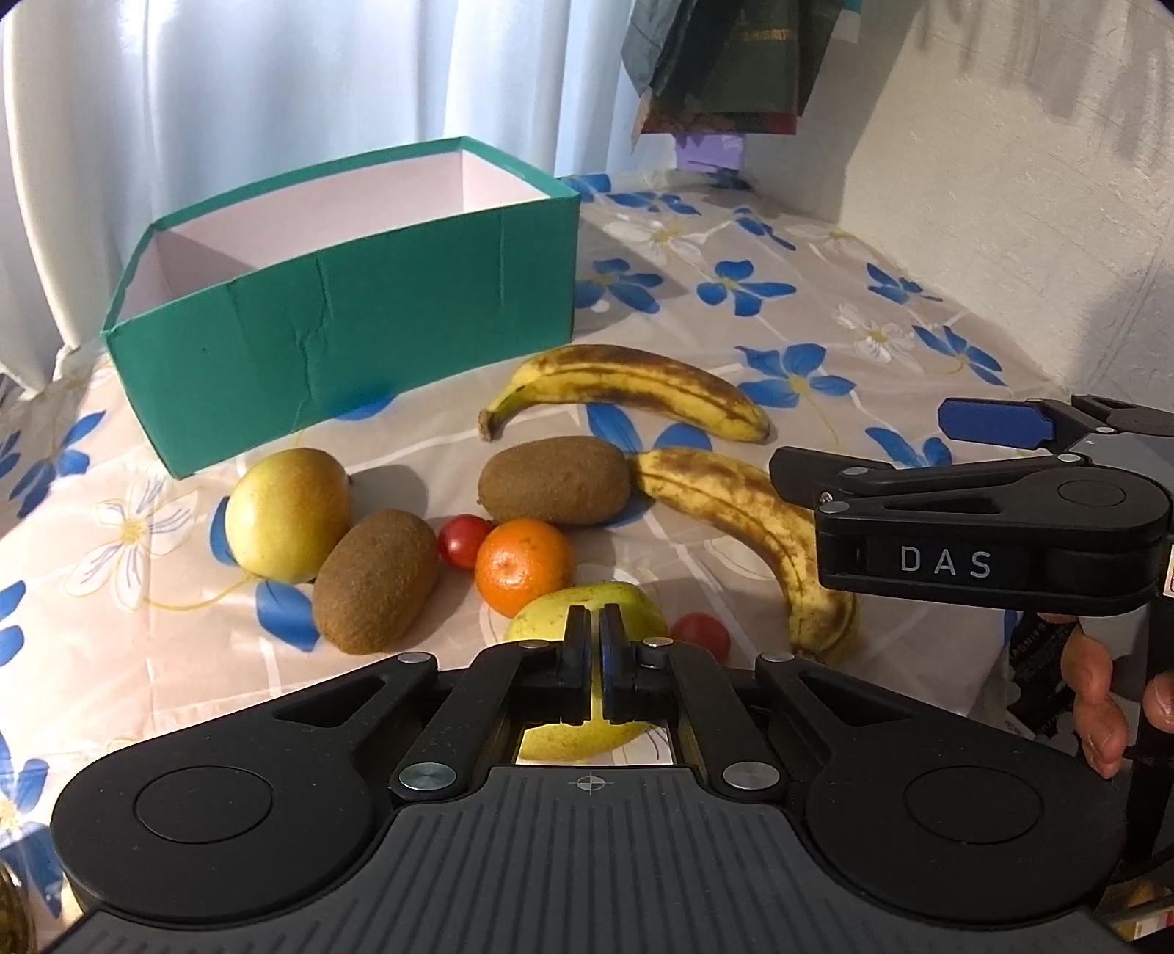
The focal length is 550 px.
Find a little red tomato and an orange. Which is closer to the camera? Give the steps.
Little red tomato: at (458, 541), depth ≈ 23.6 cm
Orange: at (523, 558), depth ≈ 21.4 cm
Comparison: 21.4 < 23.6
Closer to the camera: orange
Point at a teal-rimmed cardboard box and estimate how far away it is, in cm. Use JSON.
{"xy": [295, 299], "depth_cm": 24.3}
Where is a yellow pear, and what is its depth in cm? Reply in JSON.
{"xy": [287, 514], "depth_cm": 20.3}
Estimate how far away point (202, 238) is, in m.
0.336
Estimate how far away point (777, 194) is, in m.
0.665
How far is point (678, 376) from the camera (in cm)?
31.3
